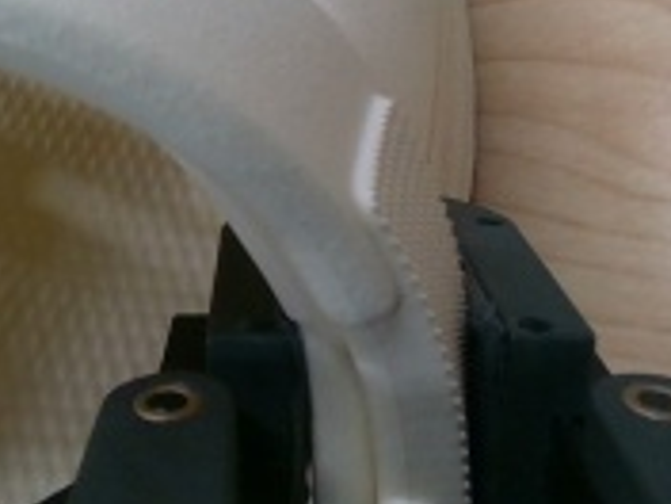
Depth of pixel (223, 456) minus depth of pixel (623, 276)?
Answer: Approx. -7.3 cm.
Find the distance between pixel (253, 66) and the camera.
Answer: Approx. 6.6 cm.
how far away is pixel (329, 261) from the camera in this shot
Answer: Approx. 7.0 cm.
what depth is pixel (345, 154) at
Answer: Approx. 7.1 cm.
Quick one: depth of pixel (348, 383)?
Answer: Approx. 7.6 cm.
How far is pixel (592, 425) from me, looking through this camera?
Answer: Approx. 7.2 cm.
